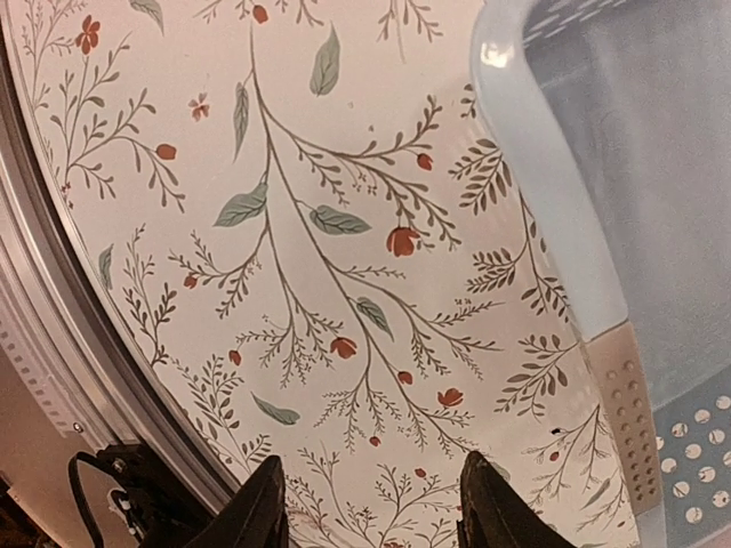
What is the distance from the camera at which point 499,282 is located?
0.153 meters

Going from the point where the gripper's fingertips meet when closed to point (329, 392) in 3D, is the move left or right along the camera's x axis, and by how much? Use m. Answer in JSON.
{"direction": "left", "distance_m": 0.020}

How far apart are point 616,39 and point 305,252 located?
0.153m

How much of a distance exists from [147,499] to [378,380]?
9.10 inches

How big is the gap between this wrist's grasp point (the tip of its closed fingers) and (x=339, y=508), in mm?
168

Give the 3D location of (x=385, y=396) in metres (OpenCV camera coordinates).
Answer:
(0.009, 0.060, 0.182)

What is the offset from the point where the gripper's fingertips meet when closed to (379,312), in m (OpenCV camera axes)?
(0.004, -0.036, 0.071)

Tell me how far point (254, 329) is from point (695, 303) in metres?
0.214

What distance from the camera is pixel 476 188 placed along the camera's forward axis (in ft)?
0.460

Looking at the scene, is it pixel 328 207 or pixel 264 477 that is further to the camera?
pixel 328 207

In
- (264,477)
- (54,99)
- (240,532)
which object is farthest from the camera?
(54,99)

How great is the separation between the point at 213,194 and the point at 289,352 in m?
0.080

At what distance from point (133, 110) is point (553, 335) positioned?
0.699 feet

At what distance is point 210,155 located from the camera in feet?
0.482

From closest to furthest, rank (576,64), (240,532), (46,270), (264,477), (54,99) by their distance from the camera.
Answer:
1. (240,532)
2. (264,477)
3. (576,64)
4. (54,99)
5. (46,270)

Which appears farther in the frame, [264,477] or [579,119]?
[579,119]

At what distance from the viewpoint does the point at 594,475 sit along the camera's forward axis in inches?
7.57

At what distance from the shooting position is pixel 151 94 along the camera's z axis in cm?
13.9

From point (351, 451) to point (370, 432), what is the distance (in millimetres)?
20

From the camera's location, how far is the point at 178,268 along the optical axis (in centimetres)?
16.9

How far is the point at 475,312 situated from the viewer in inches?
6.26

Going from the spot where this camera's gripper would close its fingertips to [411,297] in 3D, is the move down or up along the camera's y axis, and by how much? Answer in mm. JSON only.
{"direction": "up", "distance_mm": 42}

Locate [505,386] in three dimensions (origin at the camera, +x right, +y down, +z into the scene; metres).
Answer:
(0.066, 0.054, 0.172)

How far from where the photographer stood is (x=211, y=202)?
6.09 inches

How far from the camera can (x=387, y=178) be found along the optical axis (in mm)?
143

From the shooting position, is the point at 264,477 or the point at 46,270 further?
the point at 46,270

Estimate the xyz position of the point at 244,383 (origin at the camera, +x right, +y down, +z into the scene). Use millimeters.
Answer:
(-63, 57, 190)
